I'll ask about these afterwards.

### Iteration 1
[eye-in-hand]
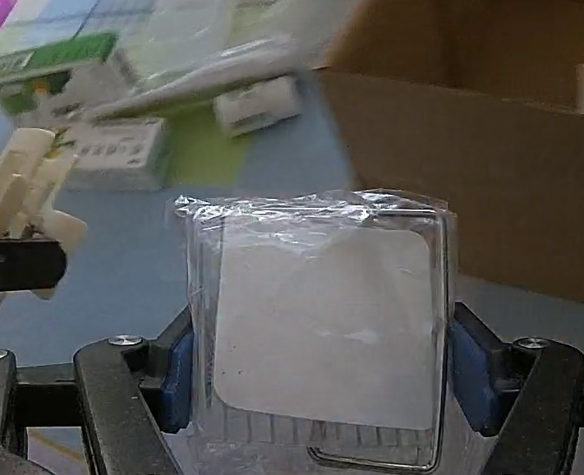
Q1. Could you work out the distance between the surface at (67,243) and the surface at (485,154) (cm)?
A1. 16.4

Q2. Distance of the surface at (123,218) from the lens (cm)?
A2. 37.2

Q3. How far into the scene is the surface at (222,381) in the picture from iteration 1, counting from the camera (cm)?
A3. 12.6


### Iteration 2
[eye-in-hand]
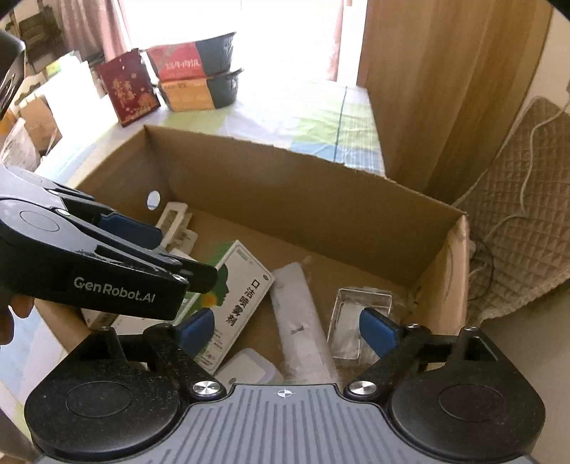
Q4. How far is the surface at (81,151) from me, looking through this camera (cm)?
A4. 45.3

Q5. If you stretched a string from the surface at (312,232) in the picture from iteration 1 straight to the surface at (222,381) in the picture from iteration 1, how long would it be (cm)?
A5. 3.7

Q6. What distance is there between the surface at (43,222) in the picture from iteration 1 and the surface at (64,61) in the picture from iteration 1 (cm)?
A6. 19.9

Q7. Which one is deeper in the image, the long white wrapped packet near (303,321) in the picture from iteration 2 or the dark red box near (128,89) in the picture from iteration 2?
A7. dark red box

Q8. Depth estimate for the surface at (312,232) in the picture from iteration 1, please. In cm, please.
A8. 13.2

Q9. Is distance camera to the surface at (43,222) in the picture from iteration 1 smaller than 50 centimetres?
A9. yes

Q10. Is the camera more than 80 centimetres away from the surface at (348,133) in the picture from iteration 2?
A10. no

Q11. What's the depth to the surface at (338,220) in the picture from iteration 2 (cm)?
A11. 24.0

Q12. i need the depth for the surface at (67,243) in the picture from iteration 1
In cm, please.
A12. 23.9

